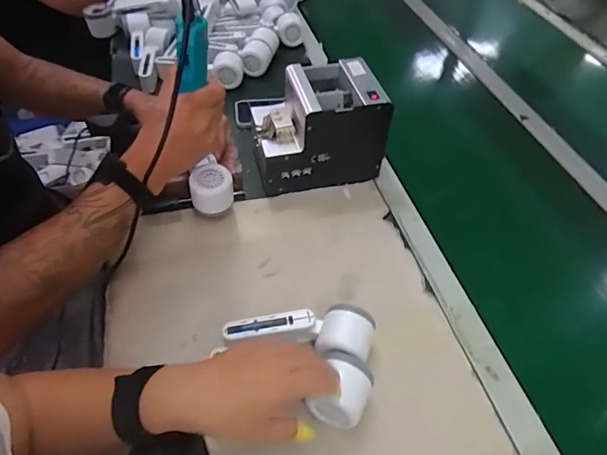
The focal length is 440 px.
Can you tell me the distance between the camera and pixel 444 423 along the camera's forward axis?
468 millimetres

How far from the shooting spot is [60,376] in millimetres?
385

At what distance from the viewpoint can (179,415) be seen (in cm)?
34.1

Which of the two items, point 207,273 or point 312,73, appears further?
point 312,73

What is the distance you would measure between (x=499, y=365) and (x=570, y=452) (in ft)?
0.341

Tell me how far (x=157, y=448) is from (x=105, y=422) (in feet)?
0.167

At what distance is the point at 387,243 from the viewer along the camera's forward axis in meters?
0.613

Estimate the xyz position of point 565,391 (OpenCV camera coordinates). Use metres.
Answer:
(0.298, 0.187, 0.503)

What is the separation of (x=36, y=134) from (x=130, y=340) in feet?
2.688

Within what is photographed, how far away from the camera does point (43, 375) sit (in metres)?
0.382

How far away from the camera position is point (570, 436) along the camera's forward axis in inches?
18.43

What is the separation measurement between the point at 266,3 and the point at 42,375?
84.9 centimetres

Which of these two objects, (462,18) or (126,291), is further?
(462,18)

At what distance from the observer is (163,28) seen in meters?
0.847

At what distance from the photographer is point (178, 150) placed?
20.67 inches

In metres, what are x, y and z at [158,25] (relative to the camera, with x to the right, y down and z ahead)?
(-0.282, -0.392, 0.856)

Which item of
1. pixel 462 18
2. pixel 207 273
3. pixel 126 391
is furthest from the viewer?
pixel 462 18

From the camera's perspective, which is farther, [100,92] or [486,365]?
[100,92]

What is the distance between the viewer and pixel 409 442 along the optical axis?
45.7 cm

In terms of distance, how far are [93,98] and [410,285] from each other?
536 millimetres

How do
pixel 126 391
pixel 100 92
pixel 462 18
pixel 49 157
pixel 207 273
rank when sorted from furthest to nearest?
pixel 462 18 → pixel 49 157 → pixel 100 92 → pixel 207 273 → pixel 126 391

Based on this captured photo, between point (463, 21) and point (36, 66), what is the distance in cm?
144.7

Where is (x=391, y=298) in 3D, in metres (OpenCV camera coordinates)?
(0.111, 0.089, 0.556)
